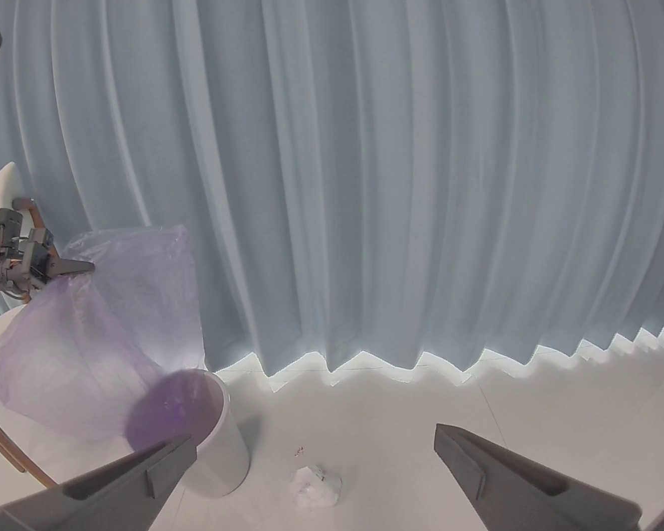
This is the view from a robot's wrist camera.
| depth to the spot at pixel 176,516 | 33.7 cm |
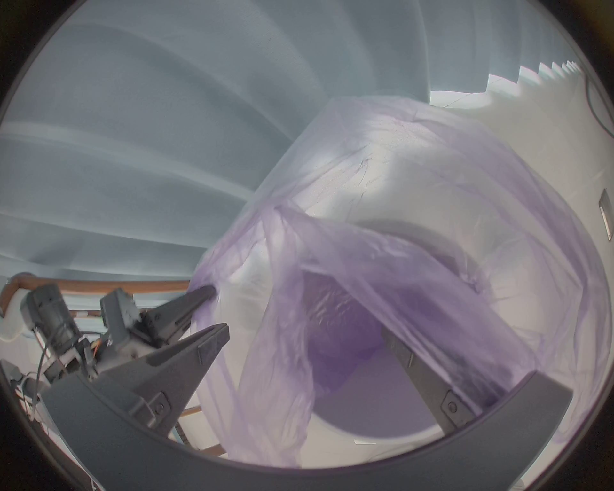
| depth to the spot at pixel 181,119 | 16.0 cm |
